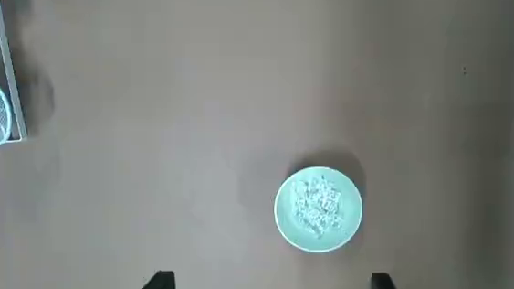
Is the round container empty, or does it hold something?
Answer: It holds something
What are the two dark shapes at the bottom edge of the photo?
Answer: The tips of the gripper
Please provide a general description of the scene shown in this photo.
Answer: A round, pale green bowl holding small white and grey pieces rests on a plain brownish-grey surface. Part of a light-coloured object with a straight edge and a curved rim is visible at the left edge, and two dark gripper tips appear along the bottom edge.
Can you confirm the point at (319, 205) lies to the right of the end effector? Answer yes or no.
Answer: yes
